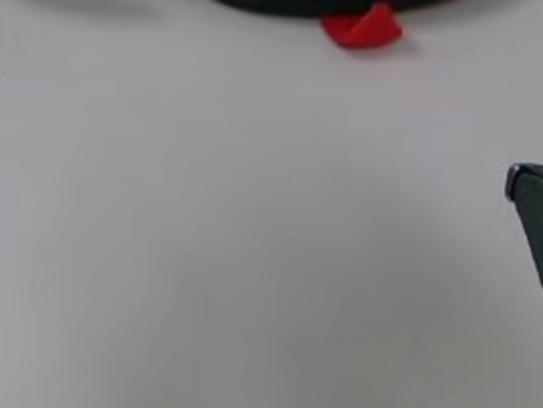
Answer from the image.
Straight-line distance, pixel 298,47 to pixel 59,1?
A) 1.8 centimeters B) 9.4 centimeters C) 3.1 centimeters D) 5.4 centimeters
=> B
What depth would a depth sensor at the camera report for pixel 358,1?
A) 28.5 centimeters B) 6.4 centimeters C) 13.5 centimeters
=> A
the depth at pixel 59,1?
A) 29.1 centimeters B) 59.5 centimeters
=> A
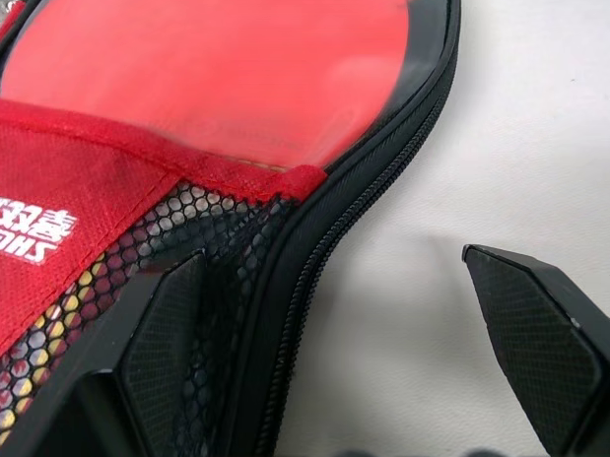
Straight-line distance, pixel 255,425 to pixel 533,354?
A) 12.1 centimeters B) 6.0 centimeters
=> B
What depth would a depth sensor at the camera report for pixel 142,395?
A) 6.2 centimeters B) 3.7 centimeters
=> A
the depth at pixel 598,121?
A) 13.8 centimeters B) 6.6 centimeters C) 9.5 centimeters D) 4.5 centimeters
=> A
